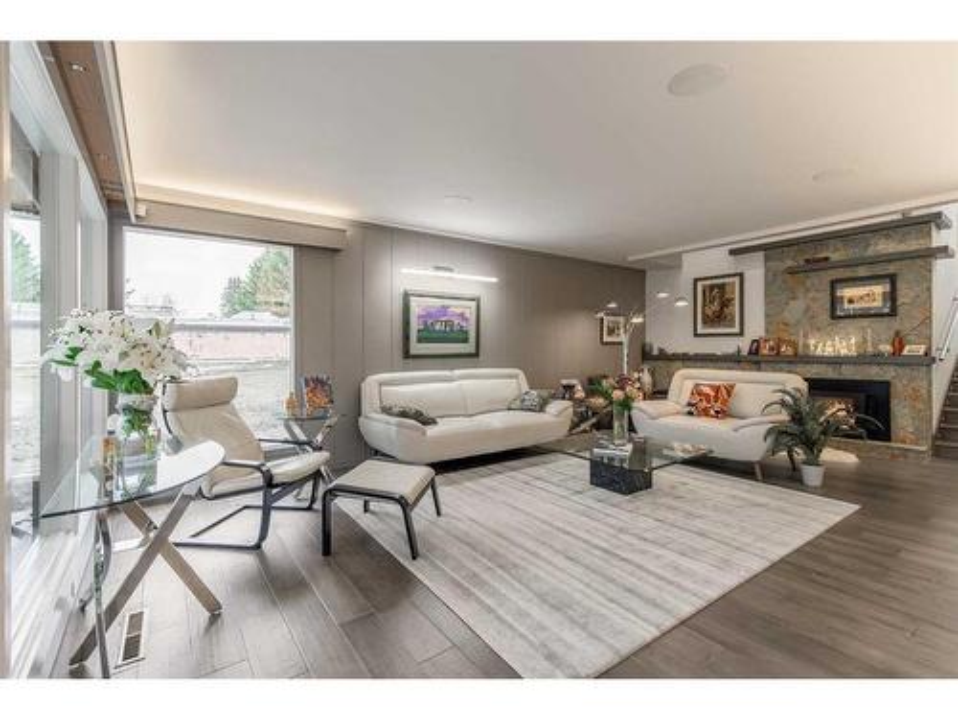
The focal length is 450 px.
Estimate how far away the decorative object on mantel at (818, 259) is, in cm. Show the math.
Edges: (803, 261), (830, 257)
True span ≈ 32.1 cm
Apparent span = √((830 − 803)² + (261 − 257)²) = 27 px
Depth = focal length × true span ÷ apparent span = 450 × 32.1 ÷ 27 = 535.0 cm
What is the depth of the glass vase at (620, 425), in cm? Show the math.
Edges: (619, 406), (618, 445)
True span ≈ 33.6 cm
Apparent span = √((619 − 618)² + (445 − 406)²) = 39 px
Depth = focal length × true span ÷ apparent span = 450 × 33.6 ÷ 39 = 387.7 cm
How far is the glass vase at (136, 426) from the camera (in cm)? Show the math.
Edges: (136, 394), (140, 458)
True span ≈ 28.2 cm
Apparent span = √((140 − 136)² + (458 − 394)²) = 64 px
Depth = focal length × true span ÷ apparent span = 450 × 28.2 ÷ 64 = 198.3 cm
